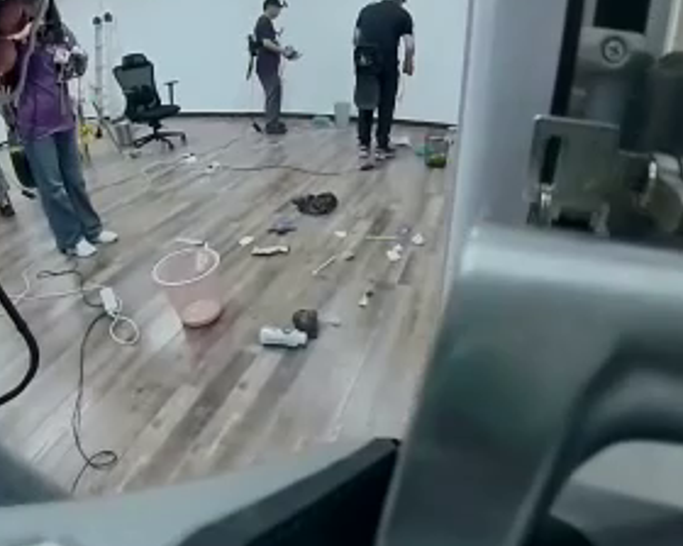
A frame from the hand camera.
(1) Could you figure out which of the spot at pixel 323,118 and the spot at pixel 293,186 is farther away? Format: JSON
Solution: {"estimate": "spot at pixel 323,118"}
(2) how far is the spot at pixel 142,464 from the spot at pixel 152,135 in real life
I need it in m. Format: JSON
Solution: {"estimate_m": 3.41}
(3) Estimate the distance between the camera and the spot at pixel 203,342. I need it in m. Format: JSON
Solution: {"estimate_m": 1.44}
